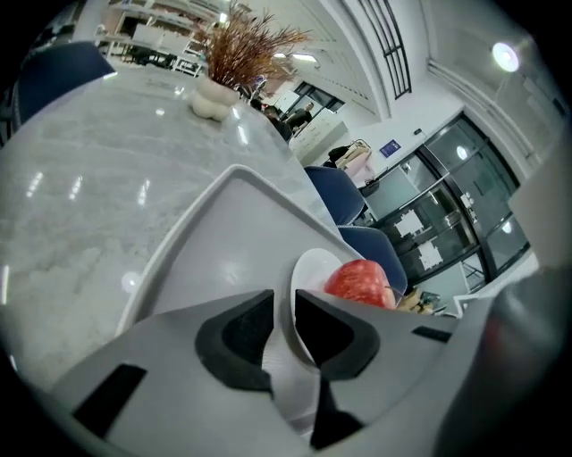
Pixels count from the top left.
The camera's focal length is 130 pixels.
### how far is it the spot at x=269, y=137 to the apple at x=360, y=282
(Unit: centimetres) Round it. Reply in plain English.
The spot at x=269, y=137 and the apple at x=360, y=282 sit about 49 centimetres from each other.

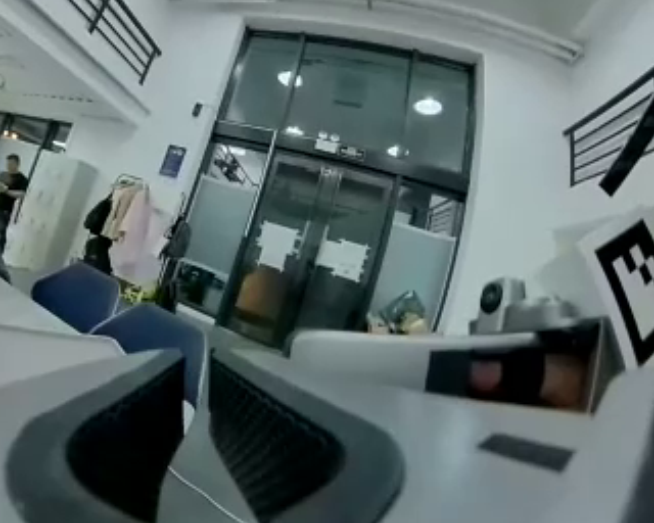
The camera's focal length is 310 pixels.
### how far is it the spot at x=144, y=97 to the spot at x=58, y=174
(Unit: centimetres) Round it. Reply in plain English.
The spot at x=144, y=97 and the spot at x=58, y=174 sit about 167 centimetres from each other.

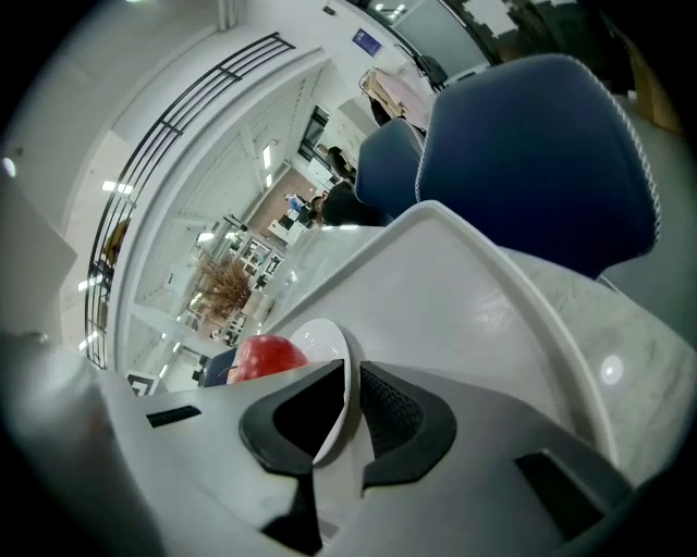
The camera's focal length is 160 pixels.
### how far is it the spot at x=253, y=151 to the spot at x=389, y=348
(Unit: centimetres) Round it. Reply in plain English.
The spot at x=253, y=151 and the spot at x=389, y=348 sit about 449 centimetres from each other.

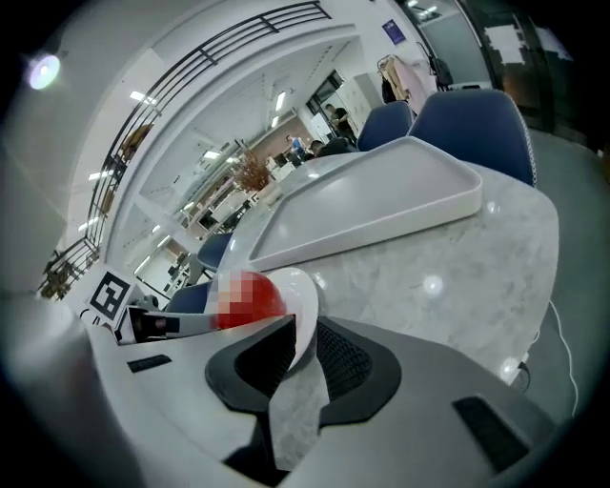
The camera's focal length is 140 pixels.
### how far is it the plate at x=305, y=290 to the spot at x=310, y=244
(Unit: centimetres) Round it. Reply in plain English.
The plate at x=305, y=290 and the spot at x=310, y=244 sit about 6 centimetres from each other.

